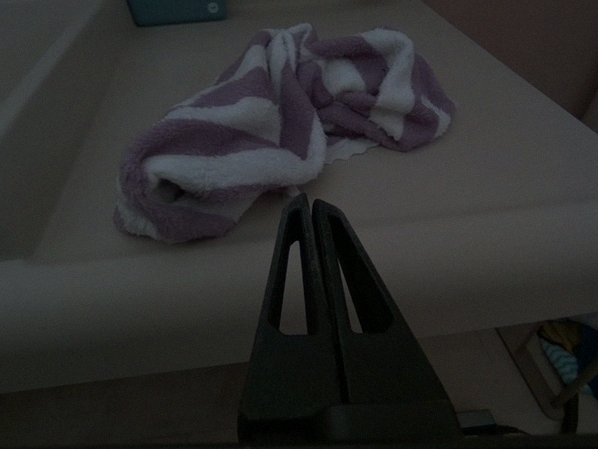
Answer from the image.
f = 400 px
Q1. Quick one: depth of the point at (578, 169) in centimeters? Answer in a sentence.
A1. The point at (578, 169) has a depth from the camera of 26.1 cm.

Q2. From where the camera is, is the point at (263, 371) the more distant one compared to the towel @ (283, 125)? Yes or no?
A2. No

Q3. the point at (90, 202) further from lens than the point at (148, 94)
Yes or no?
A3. No

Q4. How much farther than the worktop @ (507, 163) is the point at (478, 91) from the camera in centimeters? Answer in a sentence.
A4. The camera's distance to the point at (478, 91) is greater than its distance to the worktop @ (507, 163) by 6.8 cm.

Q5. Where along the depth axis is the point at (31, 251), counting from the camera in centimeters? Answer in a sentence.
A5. The point at (31, 251) sits 22.3 cm from the camera.

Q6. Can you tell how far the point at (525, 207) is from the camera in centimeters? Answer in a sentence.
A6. The estimated depth of the point at (525, 207) from the camera is 23.8 cm.

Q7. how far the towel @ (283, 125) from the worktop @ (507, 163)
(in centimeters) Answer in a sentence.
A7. The 3D distance between the towel @ (283, 125) and the worktop @ (507, 163) comes to 15.2 cm.

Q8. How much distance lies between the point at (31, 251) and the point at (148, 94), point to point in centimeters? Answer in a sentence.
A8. The distance separating the point at (31, 251) and the point at (148, 94) is roughly 17.7 cm.

